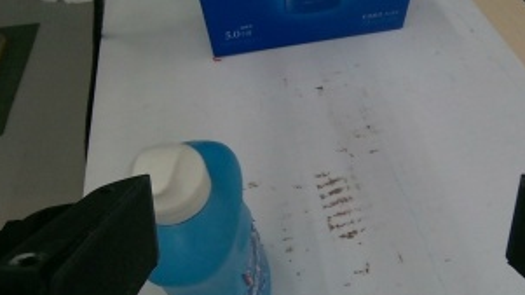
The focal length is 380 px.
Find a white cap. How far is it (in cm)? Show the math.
Position in the image: (173, 164)
Edge pixels: (158, 147), (193, 216)
Span in the image = √((193 - 158)² + (216 - 147)²) = 77 px
Real span ≈ 3.0 cm
Depth = focal length × real span / span in the image = 380 × 3.0 / 77 = 14.8 cm
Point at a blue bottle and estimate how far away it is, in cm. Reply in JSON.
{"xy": [211, 271], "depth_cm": 16.4}
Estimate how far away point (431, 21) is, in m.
0.494
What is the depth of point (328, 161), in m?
0.377
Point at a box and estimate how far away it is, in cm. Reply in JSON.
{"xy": [278, 2], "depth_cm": 42.0}
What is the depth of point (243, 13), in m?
0.420
